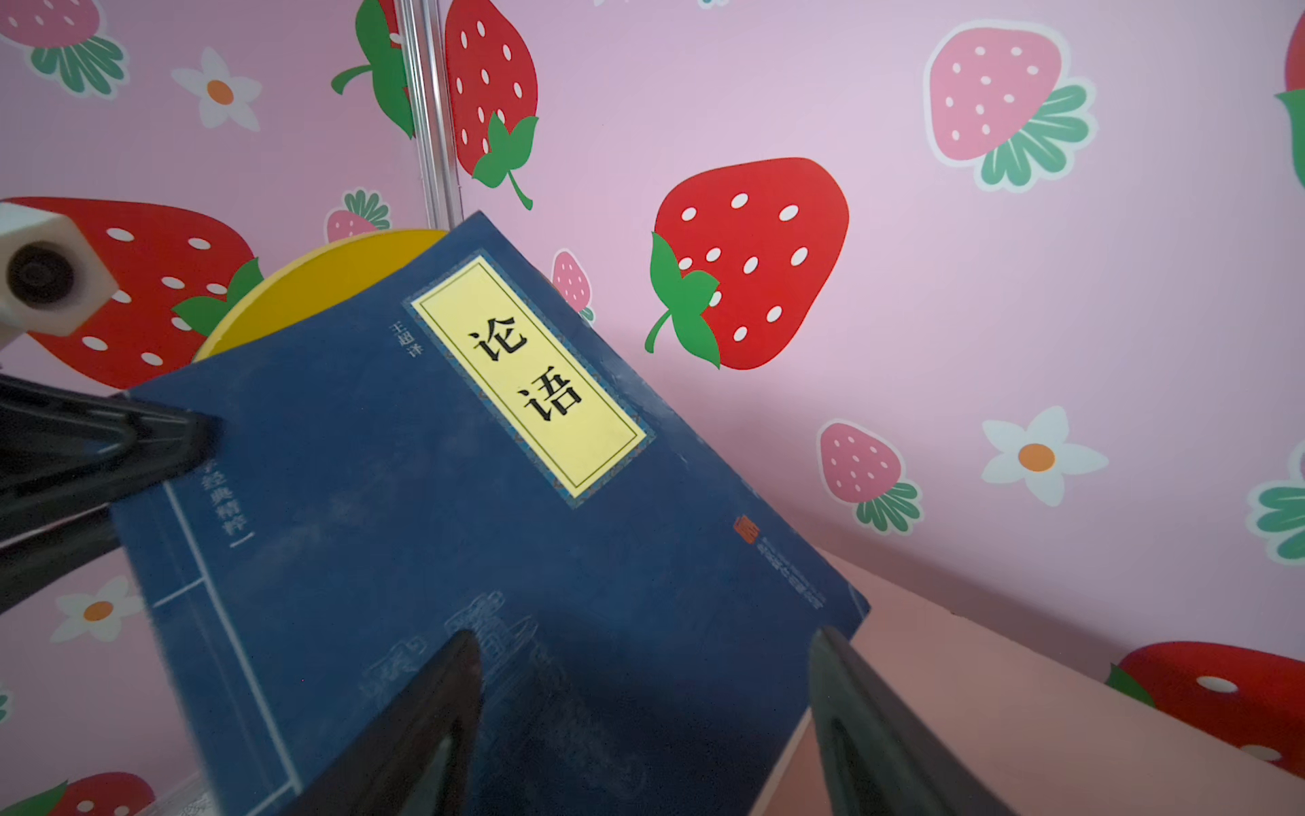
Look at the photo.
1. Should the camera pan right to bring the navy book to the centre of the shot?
no
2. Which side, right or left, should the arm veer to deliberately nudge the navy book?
left
